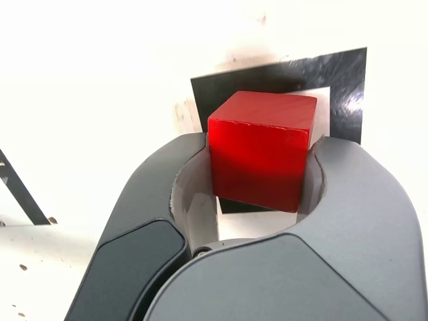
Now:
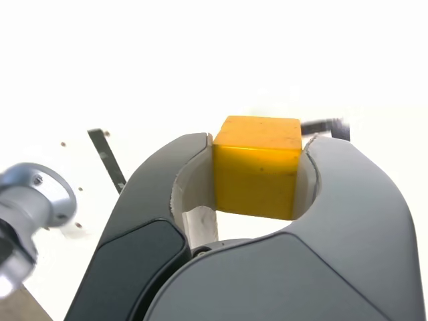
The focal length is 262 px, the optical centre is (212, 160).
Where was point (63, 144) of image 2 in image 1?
out of view
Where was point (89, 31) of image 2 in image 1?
out of view
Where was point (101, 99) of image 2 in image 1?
out of view
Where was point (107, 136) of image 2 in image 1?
out of view
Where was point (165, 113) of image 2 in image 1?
[42, 38]
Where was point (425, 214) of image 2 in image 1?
out of view
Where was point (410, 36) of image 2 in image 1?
out of view
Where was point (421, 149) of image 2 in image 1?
out of view
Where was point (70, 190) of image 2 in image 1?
out of view
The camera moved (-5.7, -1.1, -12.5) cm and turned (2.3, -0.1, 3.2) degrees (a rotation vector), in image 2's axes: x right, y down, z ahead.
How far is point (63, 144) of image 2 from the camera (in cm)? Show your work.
Same point in image 1: out of view, so can't triangulate
Depth by eye ≈ 32.6 cm
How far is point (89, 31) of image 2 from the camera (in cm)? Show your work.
Same point in image 1: out of view, so can't triangulate
Depth by eye ≈ 25.8 cm
